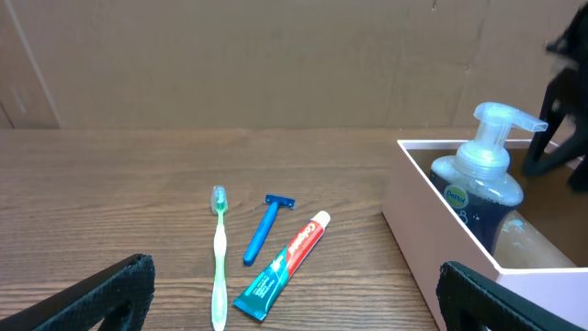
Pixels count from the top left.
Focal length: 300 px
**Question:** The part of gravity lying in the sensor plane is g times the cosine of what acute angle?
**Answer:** 31°

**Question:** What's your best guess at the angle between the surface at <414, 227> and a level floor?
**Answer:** 89°

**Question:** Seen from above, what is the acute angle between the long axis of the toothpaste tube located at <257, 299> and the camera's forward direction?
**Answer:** 37°

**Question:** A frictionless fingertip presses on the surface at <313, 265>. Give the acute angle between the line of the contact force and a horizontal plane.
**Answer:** 90°

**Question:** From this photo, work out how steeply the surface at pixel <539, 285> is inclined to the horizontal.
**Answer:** 89°

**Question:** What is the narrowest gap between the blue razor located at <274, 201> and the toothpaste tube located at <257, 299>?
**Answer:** 2 cm

